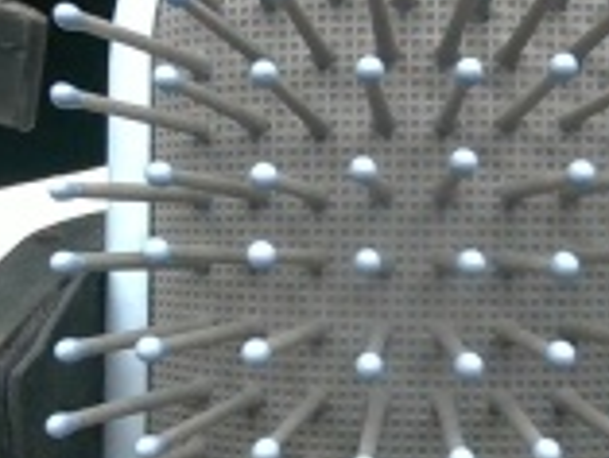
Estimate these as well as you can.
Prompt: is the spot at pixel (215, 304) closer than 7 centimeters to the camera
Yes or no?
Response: no

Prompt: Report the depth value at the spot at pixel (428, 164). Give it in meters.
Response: 0.091 meters from the camera.

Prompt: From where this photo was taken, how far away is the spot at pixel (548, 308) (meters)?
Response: I'd estimate 0.090 meters.

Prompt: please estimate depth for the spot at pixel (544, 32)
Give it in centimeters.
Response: I'd estimate 8.9 centimeters.

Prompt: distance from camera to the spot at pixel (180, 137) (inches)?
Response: Somewhere near 3.8 inches.

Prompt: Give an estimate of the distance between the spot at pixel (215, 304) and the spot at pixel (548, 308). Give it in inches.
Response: The distance is about 1.4 inches.

